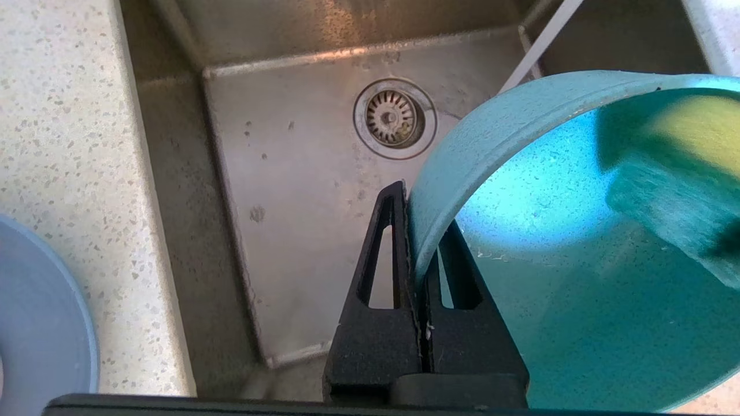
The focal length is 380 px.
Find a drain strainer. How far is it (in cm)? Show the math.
Location: (394, 110)
Edges: (354, 119), (435, 119)
Size in pixels = 435 - 354 = 81 px
True size: about 10.8 cm
Distance = focal length * true size / size in pixels = 380 * 10.8 / 81 = 50.7 cm
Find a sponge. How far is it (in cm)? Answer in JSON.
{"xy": [674, 189], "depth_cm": 13.1}
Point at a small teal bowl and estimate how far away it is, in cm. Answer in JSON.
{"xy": [620, 314], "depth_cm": 14.3}
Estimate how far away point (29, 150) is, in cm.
21.8
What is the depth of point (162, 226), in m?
0.242
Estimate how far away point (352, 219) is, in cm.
46.7
